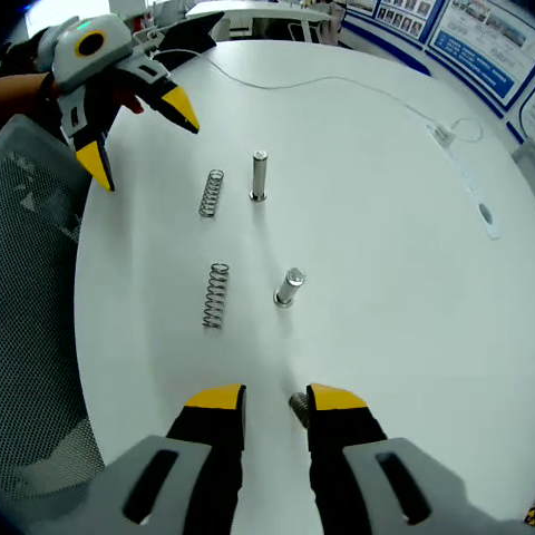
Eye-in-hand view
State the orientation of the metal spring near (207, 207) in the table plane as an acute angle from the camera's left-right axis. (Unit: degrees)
84
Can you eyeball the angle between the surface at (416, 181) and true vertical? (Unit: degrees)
90
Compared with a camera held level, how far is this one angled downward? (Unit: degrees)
69
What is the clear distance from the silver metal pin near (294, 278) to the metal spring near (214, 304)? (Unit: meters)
0.040
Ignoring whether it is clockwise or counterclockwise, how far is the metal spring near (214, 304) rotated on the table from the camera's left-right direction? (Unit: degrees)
85
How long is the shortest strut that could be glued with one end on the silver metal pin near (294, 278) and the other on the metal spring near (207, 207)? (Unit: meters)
0.095
